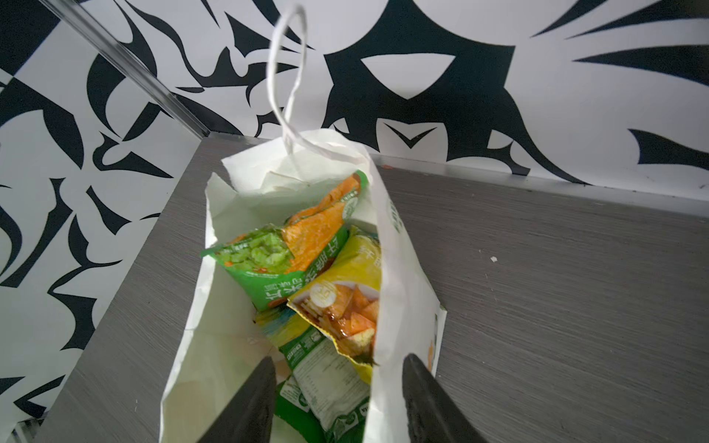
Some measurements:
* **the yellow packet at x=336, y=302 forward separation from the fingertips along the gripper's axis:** 0.08 metres
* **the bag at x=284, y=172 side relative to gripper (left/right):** left
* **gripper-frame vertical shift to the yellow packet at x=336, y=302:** 0.05 metres down
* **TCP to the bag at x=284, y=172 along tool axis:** 0.15 metres
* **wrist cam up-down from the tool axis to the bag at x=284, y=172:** 0.03 metres up
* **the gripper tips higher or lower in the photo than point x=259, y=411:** higher
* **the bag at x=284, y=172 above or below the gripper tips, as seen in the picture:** above
